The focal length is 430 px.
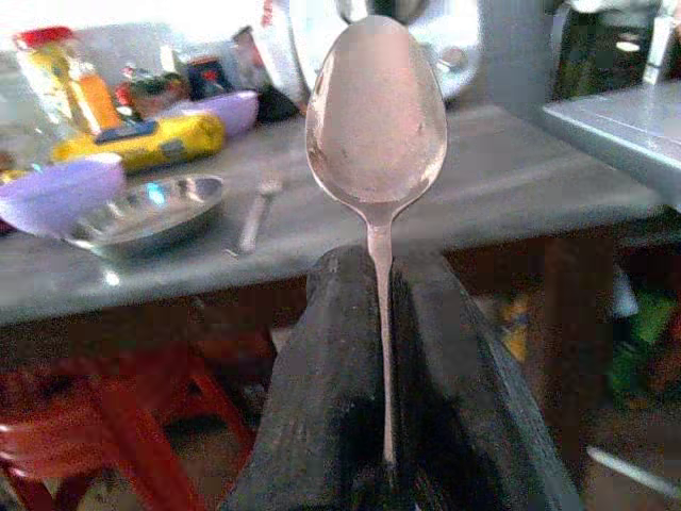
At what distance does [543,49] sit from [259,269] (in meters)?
0.858

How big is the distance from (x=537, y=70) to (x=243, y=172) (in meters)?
0.707

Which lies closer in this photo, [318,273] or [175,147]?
[318,273]

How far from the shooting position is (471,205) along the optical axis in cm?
36.0

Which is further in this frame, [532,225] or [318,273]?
[532,225]

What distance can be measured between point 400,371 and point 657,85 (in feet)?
2.266

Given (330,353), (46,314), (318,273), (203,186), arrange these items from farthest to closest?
(203,186) > (46,314) > (318,273) > (330,353)

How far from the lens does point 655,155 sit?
38.4cm

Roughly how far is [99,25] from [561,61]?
0.943 meters

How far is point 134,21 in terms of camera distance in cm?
90.5

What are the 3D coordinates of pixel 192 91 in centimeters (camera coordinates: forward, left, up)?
(87.2, 29.9, 32.4)

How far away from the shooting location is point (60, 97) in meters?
0.875

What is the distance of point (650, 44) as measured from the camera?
0.591m

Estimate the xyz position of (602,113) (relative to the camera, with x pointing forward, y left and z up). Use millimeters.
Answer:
(523, -320, 168)

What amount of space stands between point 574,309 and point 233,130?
628mm

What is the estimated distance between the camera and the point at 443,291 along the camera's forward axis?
0.240ft

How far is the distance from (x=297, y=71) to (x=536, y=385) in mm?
714

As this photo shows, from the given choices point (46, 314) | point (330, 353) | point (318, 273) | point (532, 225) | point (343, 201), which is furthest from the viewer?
point (46, 314)

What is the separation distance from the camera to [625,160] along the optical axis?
1.388 ft

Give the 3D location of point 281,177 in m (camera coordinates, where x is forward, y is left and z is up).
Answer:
(0.521, 0.070, 0.089)

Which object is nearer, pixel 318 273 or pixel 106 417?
pixel 318 273

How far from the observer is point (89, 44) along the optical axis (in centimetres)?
92.4

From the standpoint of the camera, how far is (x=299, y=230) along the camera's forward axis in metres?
0.383
